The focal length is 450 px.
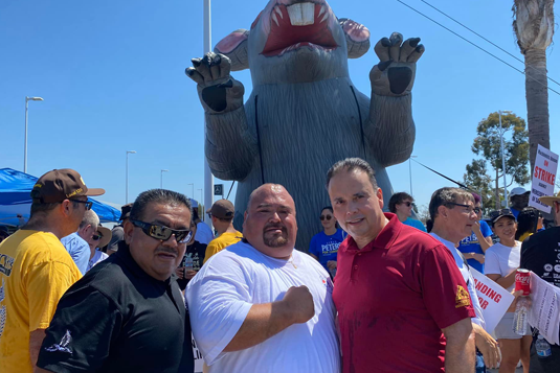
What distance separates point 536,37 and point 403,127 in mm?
5415

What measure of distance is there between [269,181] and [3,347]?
3018 millimetres

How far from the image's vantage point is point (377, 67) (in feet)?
12.9

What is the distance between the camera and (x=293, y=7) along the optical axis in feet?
13.9

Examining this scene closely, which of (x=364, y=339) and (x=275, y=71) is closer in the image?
(x=364, y=339)

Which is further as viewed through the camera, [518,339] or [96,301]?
[518,339]

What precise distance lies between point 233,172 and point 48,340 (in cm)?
347

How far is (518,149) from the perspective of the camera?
903 inches

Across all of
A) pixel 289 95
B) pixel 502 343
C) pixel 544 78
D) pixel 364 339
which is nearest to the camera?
pixel 364 339

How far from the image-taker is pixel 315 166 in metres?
4.31

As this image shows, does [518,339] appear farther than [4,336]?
Yes

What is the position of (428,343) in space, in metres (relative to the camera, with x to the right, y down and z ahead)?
(0.47, 0.50, 1.42)

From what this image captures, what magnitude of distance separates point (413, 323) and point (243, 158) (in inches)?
125

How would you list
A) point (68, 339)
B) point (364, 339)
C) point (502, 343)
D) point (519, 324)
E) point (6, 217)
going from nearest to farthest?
1. point (68, 339)
2. point (364, 339)
3. point (519, 324)
4. point (502, 343)
5. point (6, 217)

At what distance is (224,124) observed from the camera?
4.14 m

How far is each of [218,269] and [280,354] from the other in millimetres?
337

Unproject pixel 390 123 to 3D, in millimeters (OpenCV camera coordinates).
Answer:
(1047, -593, 4228)

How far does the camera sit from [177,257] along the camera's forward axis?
1.47m

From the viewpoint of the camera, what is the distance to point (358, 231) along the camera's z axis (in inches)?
62.7

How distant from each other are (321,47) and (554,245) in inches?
115

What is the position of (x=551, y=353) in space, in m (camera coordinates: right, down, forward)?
(1.37, 0.85, 2.27)

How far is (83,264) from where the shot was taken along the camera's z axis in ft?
10.5

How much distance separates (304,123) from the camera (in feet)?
14.4
